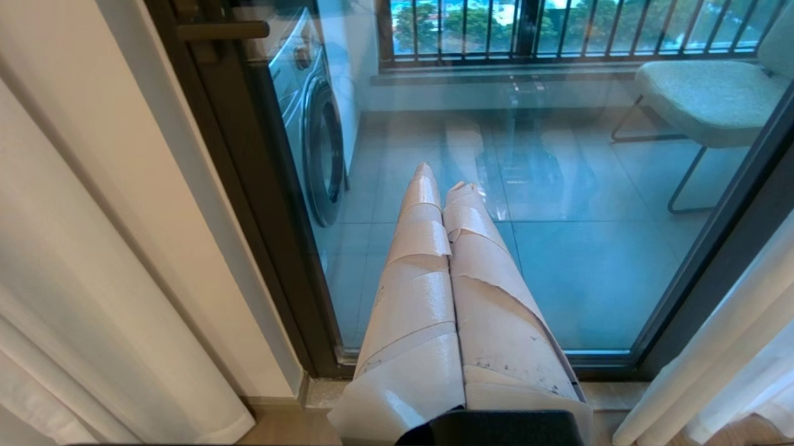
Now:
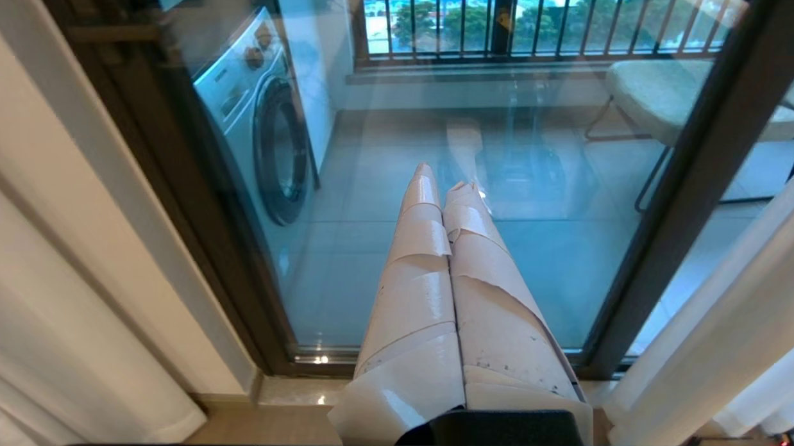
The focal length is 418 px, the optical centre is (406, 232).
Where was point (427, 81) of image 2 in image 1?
[451, 82]
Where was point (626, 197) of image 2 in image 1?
[658, 198]
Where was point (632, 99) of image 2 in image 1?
[662, 99]
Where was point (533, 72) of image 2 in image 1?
[561, 72]
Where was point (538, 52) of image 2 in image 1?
[566, 53]
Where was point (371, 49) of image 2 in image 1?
[400, 52]
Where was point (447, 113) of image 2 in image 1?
[474, 114]
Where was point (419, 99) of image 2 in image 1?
[446, 101]
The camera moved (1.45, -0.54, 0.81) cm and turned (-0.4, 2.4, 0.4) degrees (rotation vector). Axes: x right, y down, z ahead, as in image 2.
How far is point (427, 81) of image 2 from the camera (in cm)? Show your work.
In image 1: (451, 82)
Lens distortion: small
With the camera's turn undone = (451, 82) rotated by (0.4, -2.4, -0.4) degrees = (432, 79)
Parallax in x = 432 - 427 = 5 px, too small to triangulate
Estimated depth ≈ 65.0 cm
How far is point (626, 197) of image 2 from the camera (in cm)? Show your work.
In image 1: (658, 198)
Lens distortion: small
With the camera's turn undone = (658, 198) rotated by (0.4, -2.4, -0.4) degrees = (635, 194)
Parallax in x = 635 - 626 = 9 px, too small to triangulate
Estimated depth ≈ 81.2 cm
